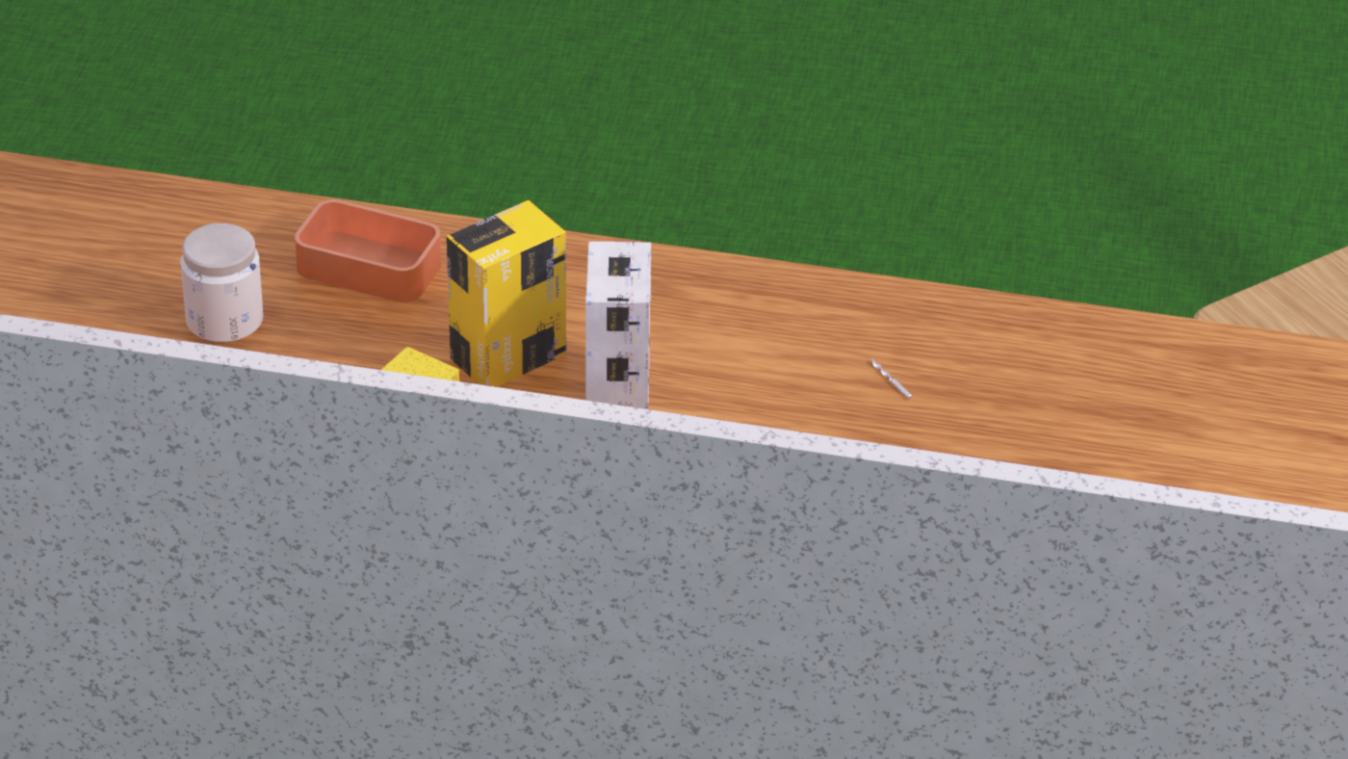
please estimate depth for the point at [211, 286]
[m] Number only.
3.63
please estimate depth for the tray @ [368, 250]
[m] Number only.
3.79
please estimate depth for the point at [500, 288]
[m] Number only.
3.56
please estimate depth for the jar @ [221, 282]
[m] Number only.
3.63
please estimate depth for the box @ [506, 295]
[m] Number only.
3.57
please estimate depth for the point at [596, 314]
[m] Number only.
3.51
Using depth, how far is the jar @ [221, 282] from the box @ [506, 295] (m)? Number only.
0.29
